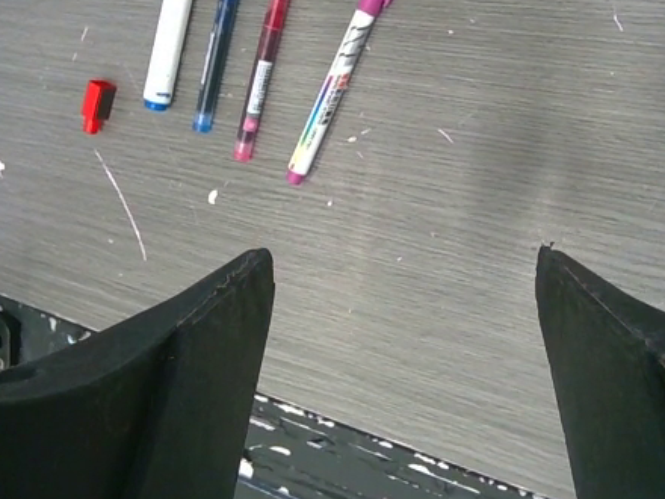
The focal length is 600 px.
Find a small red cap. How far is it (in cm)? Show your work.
Location: (98, 103)
Edges: (90, 132), (103, 80)
Size in pixels = sqrt((103 - 90)^2 + (132 - 80)^2) = 54 px
Physical size: about 3.5 cm
Distance from the camera = focal length * physical size / size in pixels = 600 * 3.5 / 54 = 38.9 cm
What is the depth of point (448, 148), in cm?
29.9
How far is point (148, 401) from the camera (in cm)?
8.1
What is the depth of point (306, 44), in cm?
31.9
